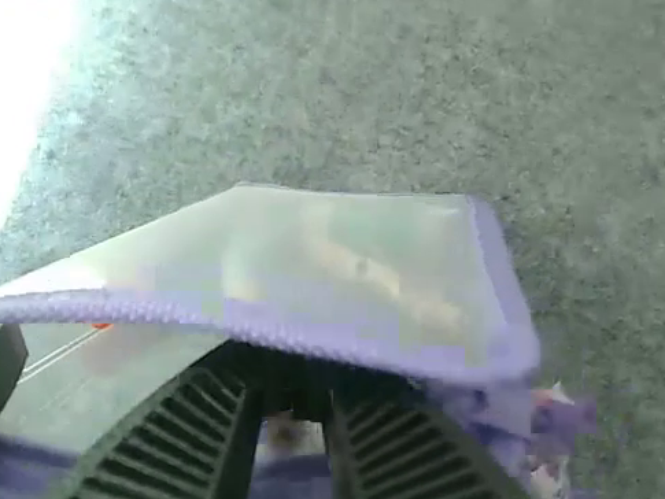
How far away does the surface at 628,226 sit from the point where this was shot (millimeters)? About 279 mm.
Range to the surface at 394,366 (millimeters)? About 113 mm.
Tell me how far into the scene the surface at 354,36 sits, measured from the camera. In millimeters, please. About 343 mm.
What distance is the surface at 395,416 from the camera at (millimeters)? About 103 mm.
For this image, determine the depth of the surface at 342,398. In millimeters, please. About 108 mm.
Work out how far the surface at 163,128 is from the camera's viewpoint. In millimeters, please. About 343 mm.
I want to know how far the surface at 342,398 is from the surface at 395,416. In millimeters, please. About 10 mm.
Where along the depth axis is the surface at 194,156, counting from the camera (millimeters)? About 334 mm.
